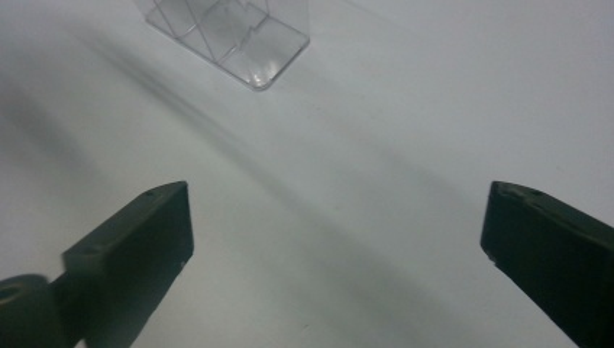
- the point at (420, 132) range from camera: 20 cm.
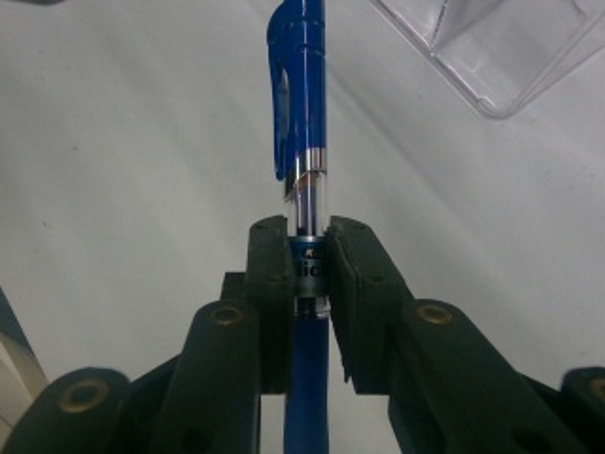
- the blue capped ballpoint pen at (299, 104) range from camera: 9 cm.
